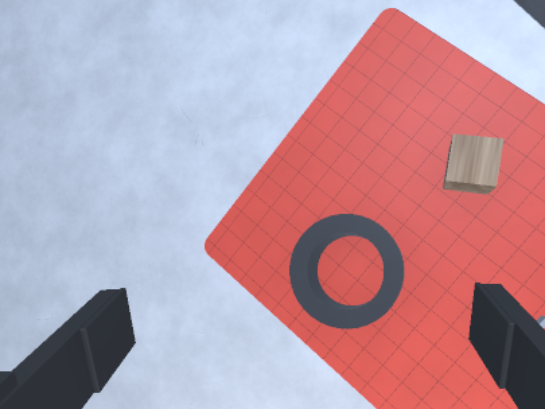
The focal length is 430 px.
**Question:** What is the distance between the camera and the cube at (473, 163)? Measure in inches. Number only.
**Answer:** 15.4

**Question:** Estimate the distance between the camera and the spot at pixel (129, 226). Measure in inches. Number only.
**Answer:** 21.8

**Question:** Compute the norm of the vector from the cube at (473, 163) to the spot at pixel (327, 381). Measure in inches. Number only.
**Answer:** 10.6

